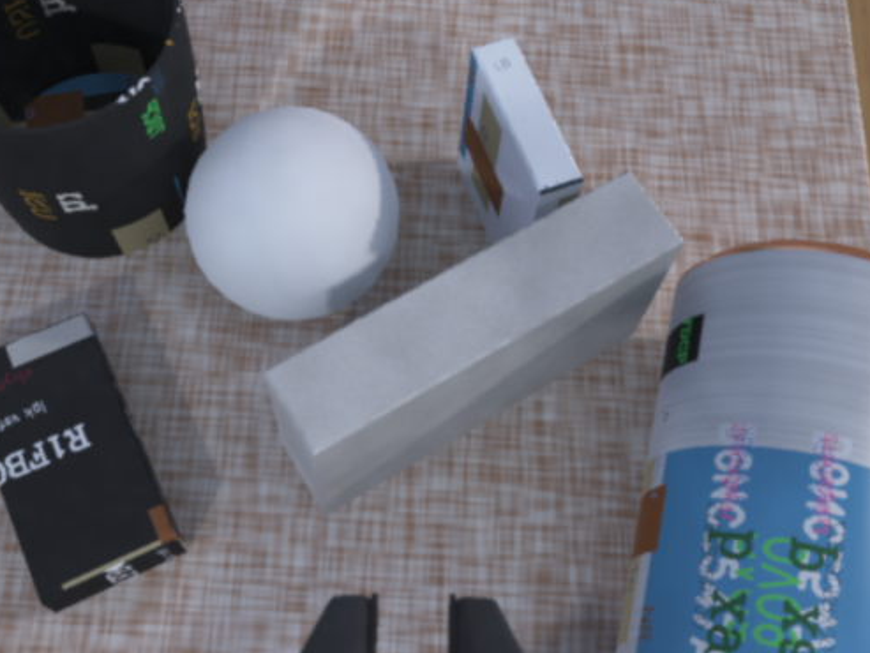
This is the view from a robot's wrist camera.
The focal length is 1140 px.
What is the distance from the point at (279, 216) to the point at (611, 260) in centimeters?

8.0 centimetres.

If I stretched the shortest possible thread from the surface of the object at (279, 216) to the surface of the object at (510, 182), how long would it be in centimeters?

2.6 centimetres.

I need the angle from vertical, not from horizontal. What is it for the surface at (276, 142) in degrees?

78 degrees.

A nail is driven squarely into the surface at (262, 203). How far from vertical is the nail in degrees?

24 degrees.

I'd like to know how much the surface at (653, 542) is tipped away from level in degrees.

71 degrees.

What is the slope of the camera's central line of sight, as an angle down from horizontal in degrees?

68 degrees.

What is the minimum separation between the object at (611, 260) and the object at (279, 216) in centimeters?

1.8 centimetres.

